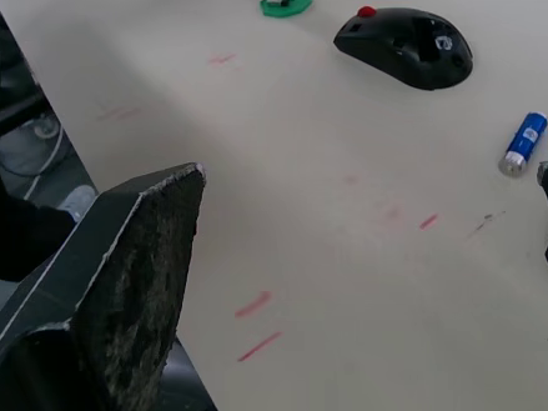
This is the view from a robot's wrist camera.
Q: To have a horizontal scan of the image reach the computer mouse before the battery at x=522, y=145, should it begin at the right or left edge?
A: left
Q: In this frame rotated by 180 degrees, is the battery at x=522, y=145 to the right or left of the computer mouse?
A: left
